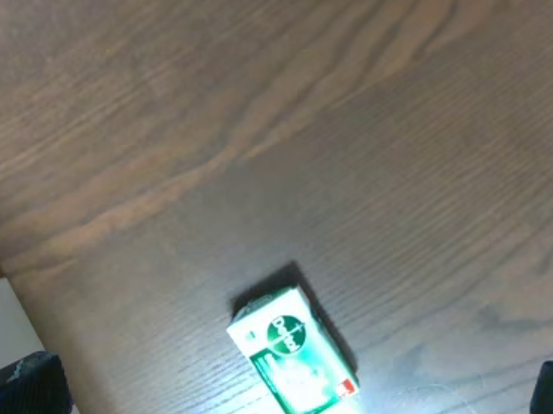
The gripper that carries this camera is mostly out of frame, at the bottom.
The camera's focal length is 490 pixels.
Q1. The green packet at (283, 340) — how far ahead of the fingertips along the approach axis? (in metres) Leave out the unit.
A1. 0.193

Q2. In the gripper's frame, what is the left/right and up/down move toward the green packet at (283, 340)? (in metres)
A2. 0.008 to the left, 0.138 down

